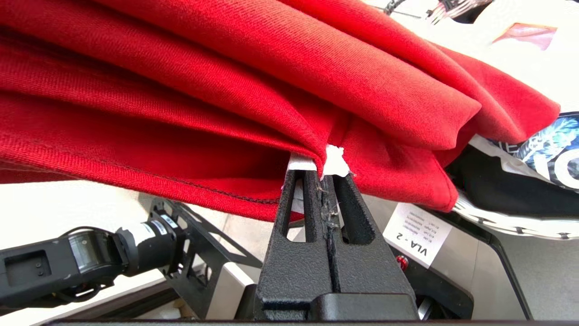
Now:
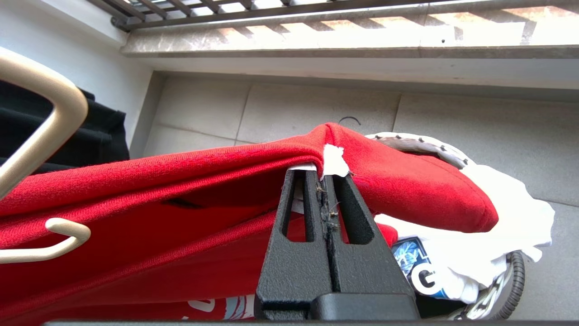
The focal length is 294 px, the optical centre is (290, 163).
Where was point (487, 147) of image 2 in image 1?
out of view
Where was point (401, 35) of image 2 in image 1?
out of view
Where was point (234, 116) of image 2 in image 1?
out of view
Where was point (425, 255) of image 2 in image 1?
out of view
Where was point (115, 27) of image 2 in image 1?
out of view
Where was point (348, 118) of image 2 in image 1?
out of view
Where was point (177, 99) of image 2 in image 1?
out of view
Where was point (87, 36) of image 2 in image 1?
out of view
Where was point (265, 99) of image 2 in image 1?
out of view
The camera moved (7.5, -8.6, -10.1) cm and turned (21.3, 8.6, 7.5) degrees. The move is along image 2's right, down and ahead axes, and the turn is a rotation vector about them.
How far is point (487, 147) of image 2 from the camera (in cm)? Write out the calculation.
Match in image 1: out of view, so can't triangulate
Estimated depth ≈ 75.3 cm
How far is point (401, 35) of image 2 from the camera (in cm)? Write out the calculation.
Match in image 1: out of view, so can't triangulate
Estimated depth ≈ 63.8 cm
